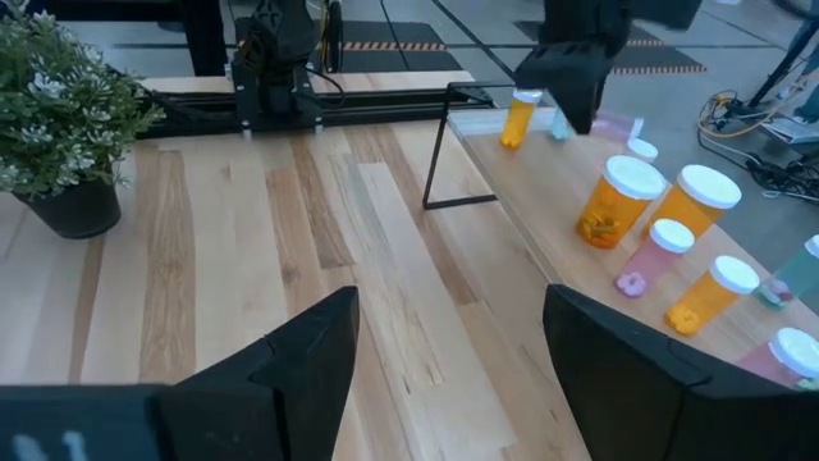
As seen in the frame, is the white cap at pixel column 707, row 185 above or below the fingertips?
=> Above
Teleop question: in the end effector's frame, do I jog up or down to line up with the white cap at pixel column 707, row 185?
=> Down
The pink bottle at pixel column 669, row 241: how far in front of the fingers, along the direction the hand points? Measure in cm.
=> 15.8cm
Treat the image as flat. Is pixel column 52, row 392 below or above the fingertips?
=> Below
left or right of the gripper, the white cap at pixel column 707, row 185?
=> Right
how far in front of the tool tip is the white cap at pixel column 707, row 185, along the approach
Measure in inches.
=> 8.5in
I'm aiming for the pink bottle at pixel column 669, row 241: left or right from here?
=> Right
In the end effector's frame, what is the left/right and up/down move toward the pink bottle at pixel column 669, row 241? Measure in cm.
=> 15.8cm right; 4.5cm down
